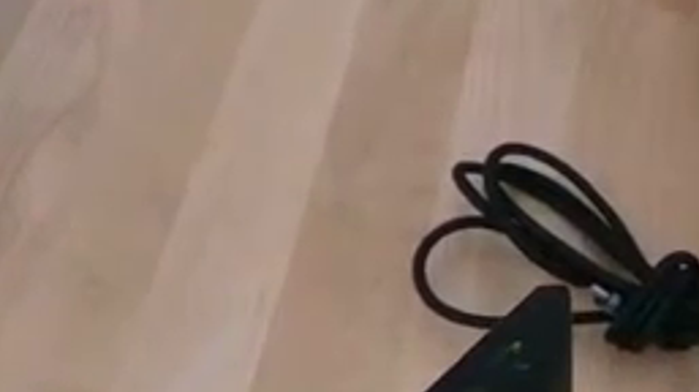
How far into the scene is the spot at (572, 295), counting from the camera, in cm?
Approximately 30.7 centimeters
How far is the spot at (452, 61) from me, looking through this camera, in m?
Approximately 0.367 meters
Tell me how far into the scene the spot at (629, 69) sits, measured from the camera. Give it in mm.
Approximately 350 millimeters
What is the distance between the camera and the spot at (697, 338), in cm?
Approximately 27.6 centimeters
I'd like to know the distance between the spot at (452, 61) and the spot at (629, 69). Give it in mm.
Approximately 74 millimeters
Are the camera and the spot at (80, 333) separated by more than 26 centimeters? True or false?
True
